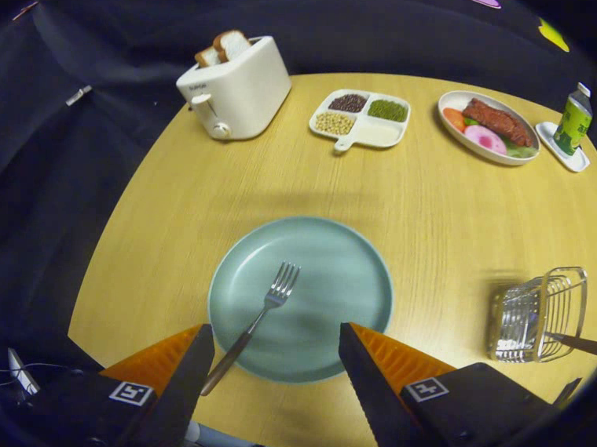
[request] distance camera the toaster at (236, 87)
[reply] 34.1cm
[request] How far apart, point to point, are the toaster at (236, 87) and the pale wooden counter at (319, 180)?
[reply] 21.4cm
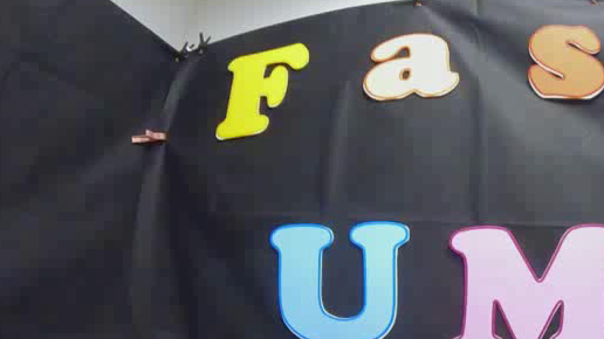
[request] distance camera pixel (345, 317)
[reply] 80.2cm
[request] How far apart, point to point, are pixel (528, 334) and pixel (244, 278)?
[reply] 70.8cm
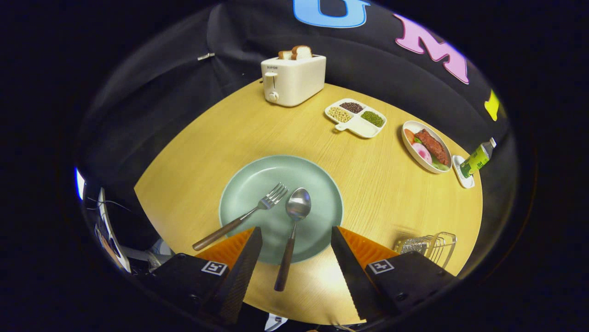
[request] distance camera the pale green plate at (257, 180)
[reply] 27.3cm
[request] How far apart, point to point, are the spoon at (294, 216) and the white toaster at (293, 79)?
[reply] 36.8cm
